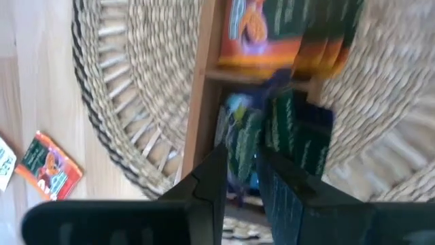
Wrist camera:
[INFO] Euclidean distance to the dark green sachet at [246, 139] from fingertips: 1.7cm
